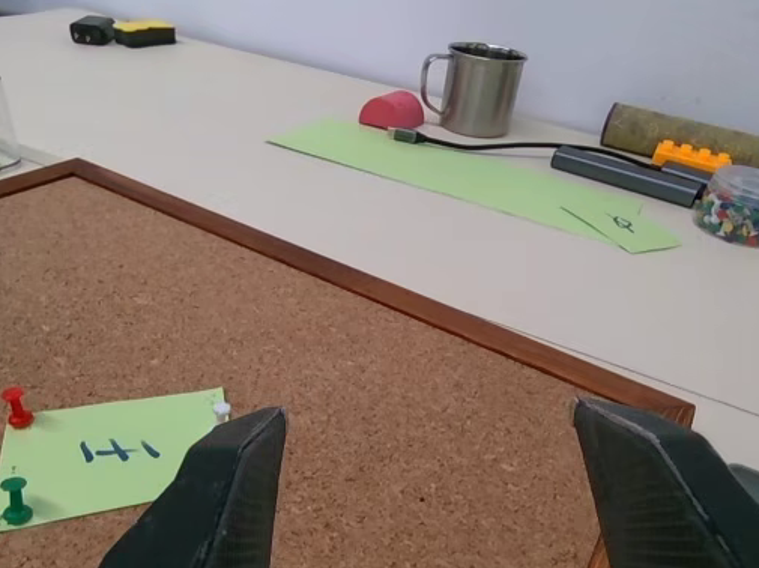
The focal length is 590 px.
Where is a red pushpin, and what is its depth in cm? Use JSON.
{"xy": [17, 404], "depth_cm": 20.4}
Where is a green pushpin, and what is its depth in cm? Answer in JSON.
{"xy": [17, 499], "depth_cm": 17.5}
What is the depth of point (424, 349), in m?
0.269
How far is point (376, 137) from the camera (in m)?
0.529
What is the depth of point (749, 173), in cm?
44.2
